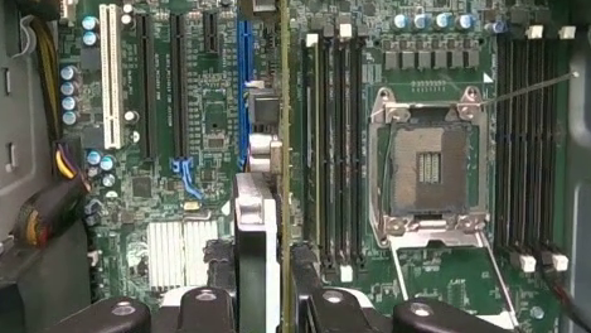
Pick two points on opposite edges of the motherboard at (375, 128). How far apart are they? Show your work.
True span ≈ 31.0 cm
Edges: (77, 139), (563, 122)
Span in pixels = √((563 - 77)² + (139 - 122)²) = 486 px
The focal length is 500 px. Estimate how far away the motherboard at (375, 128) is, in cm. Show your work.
Depth = focal length · true span / span in pixels = 500 · 31.0 / 486 = 31.9 cm
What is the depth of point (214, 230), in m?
0.313
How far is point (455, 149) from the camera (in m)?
0.314
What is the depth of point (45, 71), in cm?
29.4
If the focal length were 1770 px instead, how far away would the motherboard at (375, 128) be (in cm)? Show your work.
Depth = focal length · true span / span in pixels = 1770 · 31.0 / 486 = 112.9 cm
